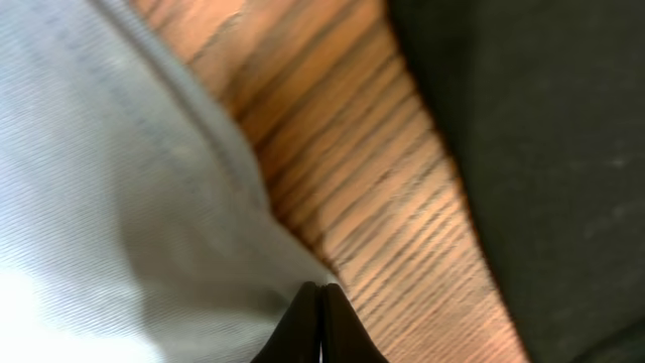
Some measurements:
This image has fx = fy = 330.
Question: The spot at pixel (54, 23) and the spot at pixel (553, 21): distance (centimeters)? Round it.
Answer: 12 cm

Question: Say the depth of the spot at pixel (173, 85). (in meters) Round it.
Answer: 0.08 m

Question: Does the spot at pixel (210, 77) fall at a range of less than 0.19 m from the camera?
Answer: yes

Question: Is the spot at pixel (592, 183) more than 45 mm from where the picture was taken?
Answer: yes

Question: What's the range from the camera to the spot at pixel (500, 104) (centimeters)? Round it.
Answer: 9 cm

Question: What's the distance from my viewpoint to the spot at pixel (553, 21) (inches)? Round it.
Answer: 3 in

